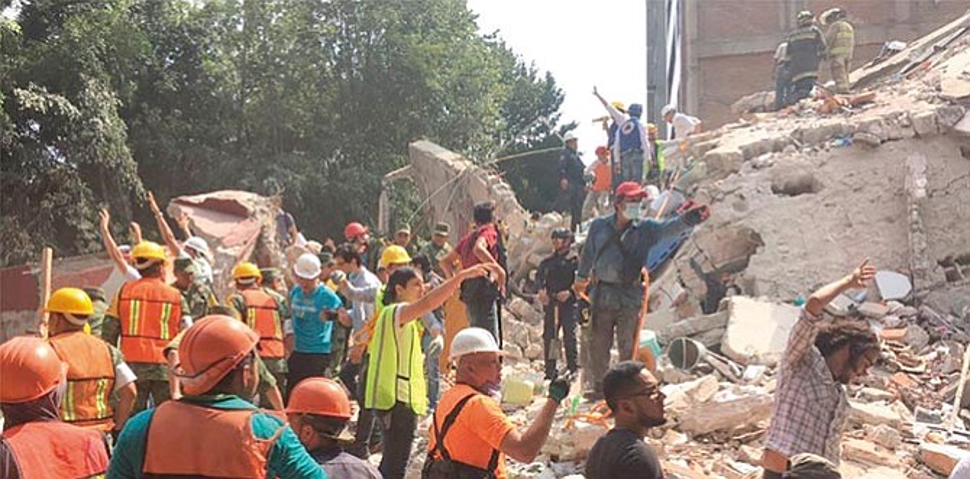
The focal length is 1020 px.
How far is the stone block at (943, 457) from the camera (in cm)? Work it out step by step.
Edge pixels: (919, 448), (969, 454)
True size ≈ 34.6 cm
Size in the image = sqrt((969 - 919)^2 + (454 - 448)^2) = 50 px
Depth = focal length * true size / size in the image = 1020 * 34.6 / 50 = 705.8 cm
